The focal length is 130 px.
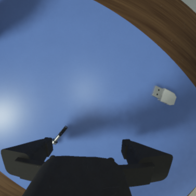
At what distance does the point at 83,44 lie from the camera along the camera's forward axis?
0.128 m

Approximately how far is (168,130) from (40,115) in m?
0.162

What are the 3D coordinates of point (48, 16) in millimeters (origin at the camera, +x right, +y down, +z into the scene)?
(-57, -97, 121)

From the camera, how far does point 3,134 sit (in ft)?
0.430

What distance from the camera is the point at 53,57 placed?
0.127 meters

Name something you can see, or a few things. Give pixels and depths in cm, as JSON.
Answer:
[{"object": "bolt", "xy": [59, 135], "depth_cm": 13.1}, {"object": "USB stick", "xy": [164, 95], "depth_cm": 13.2}]

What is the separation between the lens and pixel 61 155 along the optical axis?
0.139 meters

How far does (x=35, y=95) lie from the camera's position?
130 millimetres

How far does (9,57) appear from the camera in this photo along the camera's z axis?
0.122 metres

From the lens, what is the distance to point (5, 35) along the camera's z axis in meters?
0.118

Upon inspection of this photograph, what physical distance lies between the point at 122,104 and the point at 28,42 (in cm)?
12.9

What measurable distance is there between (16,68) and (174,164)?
0.258m

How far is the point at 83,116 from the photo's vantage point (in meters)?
0.136

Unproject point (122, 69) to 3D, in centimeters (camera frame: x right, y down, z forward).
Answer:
(2.6, -3.1, 13.4)
